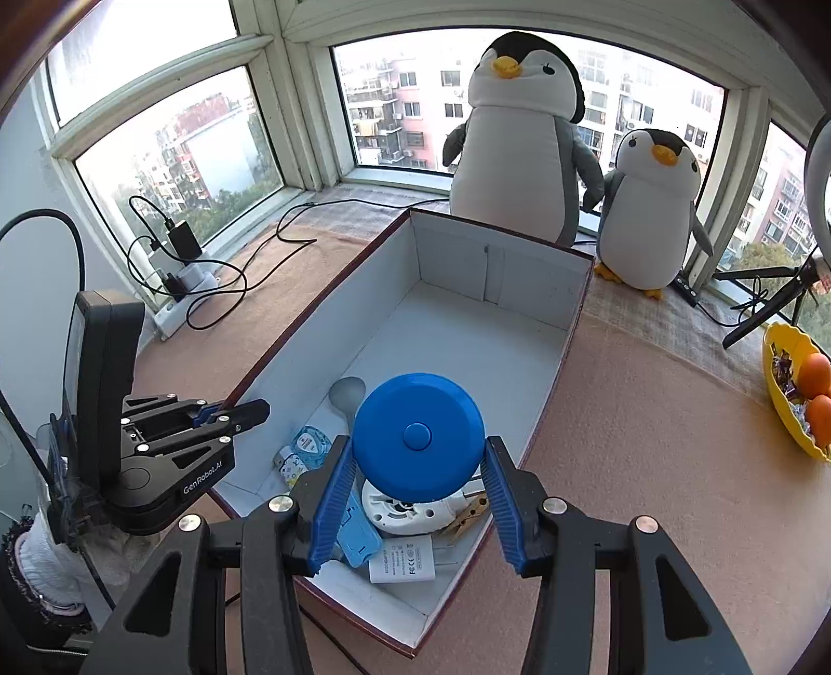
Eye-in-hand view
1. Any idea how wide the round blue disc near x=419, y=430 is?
Best guess: 1.9 inches.
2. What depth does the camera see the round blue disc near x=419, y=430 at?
It's 4.4 inches away.
